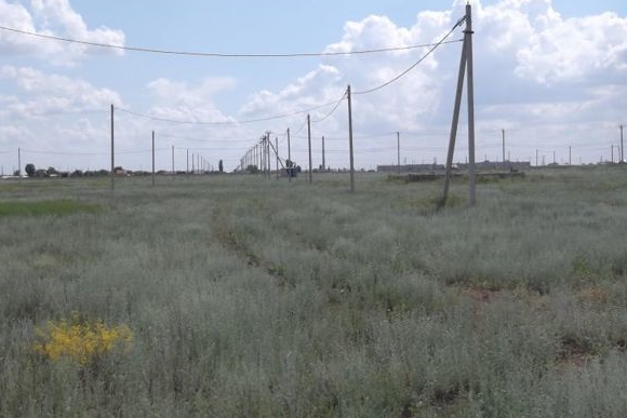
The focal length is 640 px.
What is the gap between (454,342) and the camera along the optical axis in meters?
6.41

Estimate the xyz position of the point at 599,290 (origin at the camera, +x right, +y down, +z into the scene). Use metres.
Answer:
(4.21, 1.21, 10.17)

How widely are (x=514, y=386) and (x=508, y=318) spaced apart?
2816mm

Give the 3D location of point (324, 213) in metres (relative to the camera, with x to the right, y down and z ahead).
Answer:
(0.42, 0.18, 26.57)

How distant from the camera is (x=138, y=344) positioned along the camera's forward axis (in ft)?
20.3

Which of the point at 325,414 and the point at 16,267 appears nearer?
the point at 325,414

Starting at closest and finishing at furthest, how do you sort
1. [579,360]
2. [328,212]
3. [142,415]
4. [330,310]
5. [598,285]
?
[142,415] < [579,360] < [330,310] < [598,285] < [328,212]

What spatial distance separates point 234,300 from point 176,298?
0.82m

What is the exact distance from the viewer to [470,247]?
1441cm

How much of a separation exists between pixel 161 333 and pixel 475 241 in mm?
10349

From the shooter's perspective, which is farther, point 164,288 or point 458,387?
point 164,288

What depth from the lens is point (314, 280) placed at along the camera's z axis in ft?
36.4

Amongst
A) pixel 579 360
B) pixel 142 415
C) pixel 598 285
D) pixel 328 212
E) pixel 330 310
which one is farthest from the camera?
pixel 328 212

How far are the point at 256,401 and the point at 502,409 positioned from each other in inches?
70.2

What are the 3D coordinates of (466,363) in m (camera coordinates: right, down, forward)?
(1.34, 1.37, 5.93)

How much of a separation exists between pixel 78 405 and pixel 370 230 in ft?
47.1

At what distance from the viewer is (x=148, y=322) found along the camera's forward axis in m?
7.29

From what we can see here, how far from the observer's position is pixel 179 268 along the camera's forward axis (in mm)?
11679

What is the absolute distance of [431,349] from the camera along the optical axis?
260 inches

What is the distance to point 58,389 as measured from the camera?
503 centimetres

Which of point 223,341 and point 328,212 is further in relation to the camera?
point 328,212

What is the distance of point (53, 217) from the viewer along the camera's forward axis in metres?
23.3

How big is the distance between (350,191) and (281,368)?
40.7 meters
